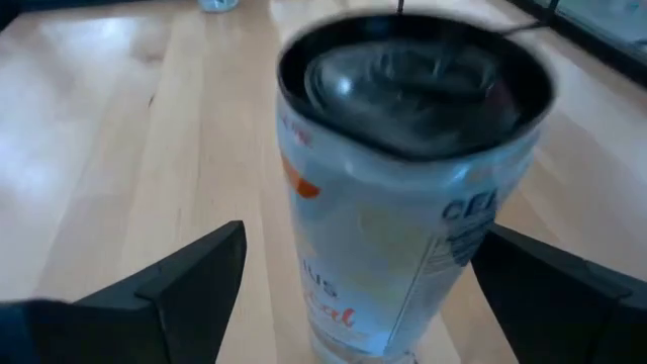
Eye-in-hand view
Give me the depth of pixel column 400, row 319. (in metres)
About 0.10 m.

Give me the depth of pixel column 342, row 216. (in metres)
About 0.08 m.

Give me the depth of pixel column 369, row 160. (in metres)
About 0.07 m.

Give me the depth of pixel column 411, row 39. (in metres)
About 0.09 m.

Give me the depth of pixel column 229, row 299. (in metres)
About 0.10 m.

Give me the depth of pixel column 34, row 107. (in metres)
About 0.33 m.

From this vantage point, how far off is pixel column 199, row 246? (in metres)
Roughly 0.09 m from the viewpoint.

